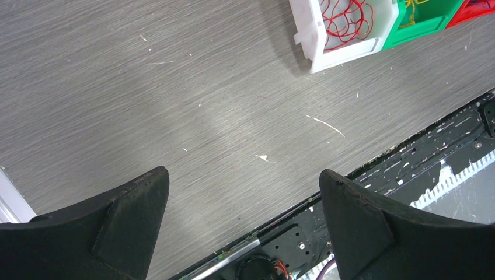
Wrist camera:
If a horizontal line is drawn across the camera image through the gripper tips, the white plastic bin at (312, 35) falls above it.
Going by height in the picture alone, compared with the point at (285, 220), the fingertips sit higher.
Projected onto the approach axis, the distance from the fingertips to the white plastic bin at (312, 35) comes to 246 mm.
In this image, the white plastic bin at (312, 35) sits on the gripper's right.
